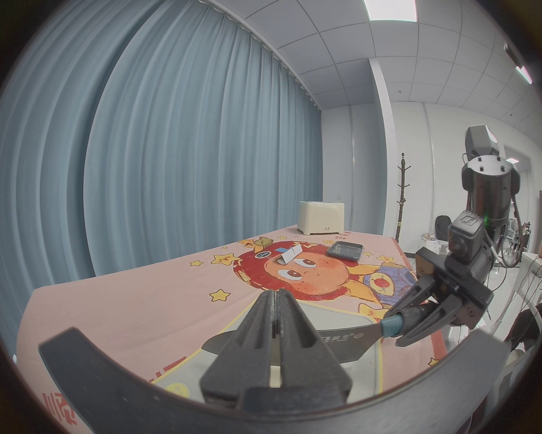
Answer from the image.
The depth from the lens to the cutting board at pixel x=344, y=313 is 0.19 meters.
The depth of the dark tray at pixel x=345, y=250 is 0.46 meters.
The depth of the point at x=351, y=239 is 0.60 meters.
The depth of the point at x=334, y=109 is 2.42 meters.
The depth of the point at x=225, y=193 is 1.09 meters.
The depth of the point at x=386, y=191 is 1.31 meters.
